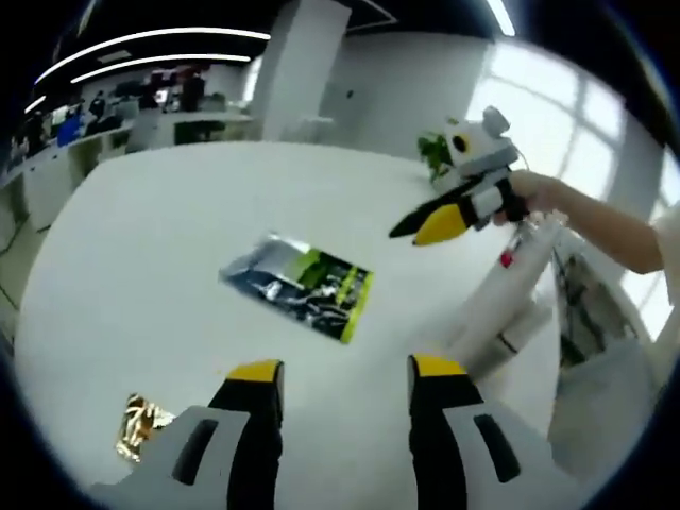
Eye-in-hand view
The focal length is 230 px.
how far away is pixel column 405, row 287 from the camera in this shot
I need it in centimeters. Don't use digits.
thirty centimetres

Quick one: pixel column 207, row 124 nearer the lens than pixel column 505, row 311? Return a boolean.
false

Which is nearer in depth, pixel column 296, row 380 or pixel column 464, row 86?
pixel column 296, row 380

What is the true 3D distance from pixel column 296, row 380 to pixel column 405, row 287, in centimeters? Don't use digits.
nineteen centimetres

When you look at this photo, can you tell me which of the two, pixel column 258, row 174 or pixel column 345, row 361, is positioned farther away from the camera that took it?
pixel column 258, row 174

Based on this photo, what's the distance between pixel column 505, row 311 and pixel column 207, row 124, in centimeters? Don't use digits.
three hundred twenty-six centimetres

